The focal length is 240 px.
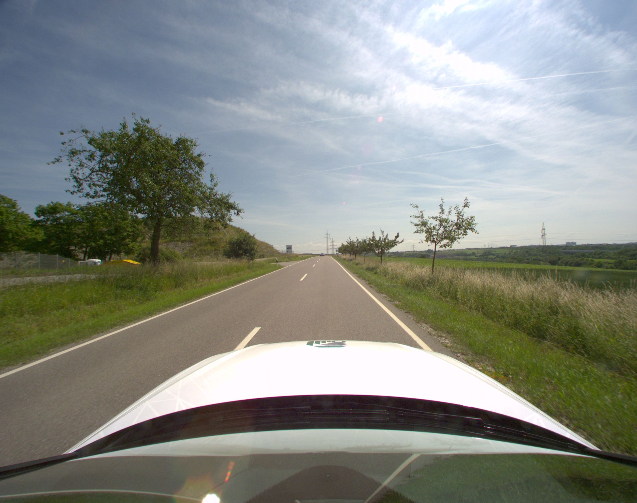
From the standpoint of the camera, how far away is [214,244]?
54615 mm

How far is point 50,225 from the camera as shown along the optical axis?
125ft

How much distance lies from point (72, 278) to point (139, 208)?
3.33 m

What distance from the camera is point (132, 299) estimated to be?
8.35 m

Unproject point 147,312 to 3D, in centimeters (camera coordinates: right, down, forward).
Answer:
(-480, 168, 649)

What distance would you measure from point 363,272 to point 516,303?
11087 millimetres

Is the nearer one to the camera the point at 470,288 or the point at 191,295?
the point at 470,288

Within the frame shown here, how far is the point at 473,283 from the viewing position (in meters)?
7.94

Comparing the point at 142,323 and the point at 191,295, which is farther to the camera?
the point at 191,295

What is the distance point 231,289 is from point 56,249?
146 feet

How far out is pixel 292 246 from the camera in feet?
178

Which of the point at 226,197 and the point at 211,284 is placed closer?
the point at 211,284

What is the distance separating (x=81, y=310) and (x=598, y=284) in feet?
68.4

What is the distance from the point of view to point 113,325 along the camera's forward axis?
5.44 meters

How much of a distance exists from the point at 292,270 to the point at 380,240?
8.69 metres

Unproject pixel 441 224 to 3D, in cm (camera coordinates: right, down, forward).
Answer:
(591, -126, 1191)

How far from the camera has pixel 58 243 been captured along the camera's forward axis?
3528 centimetres

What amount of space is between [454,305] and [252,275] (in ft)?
42.7

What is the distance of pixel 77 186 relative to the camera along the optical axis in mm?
8802

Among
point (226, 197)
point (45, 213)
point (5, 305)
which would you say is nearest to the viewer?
point (5, 305)

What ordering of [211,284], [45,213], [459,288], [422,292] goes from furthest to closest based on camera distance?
[45,213]
[211,284]
[422,292]
[459,288]

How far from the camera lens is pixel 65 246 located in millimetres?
36543

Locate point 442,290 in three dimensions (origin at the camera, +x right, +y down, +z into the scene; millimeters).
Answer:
(4704, 1575, 9400)
